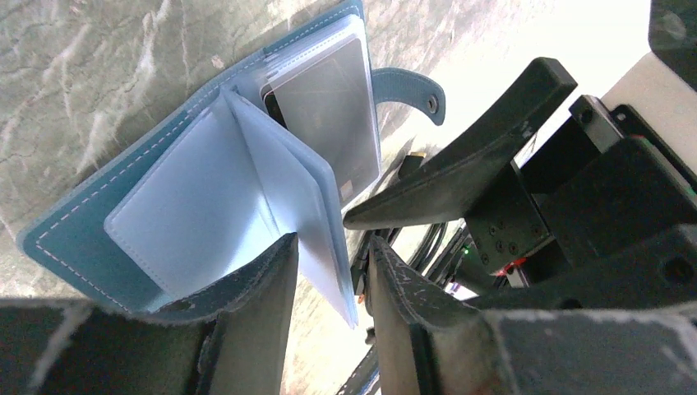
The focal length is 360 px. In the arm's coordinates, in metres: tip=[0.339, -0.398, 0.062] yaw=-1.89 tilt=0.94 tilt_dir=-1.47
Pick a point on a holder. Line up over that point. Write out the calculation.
Holder: at (57, 239)
Going straight down, the gripper lands at: (280, 213)
Gap right in the picture ≈ -0.078 m
Gap up in the picture ≈ 0.026 m (as if seen from straight overhead; perspective puts the point's pixel below the landing spot)
Picture right, in the arm's axes = (cos(yaw), sin(yaw)) = (cos(-1.89), sin(-1.89)) = (-0.314, -0.949)
Picture up, in the arm's axes = (-sin(yaw), cos(yaw)) = (0.949, -0.314)
Move = gap right · picture right + gap up · picture up = -0.078 · (-0.314, -0.949) + 0.026 · (0.949, -0.314) = (0.049, 0.066) m
New position = tip + move = (0.339, -0.398) + (0.049, 0.066) = (0.388, -0.332) m
Distance to move = √(0.049² + 0.066²) = 0.082 m
Lined up to begin with (within 0.02 m)? 0.082 ≥ 0.02, so no
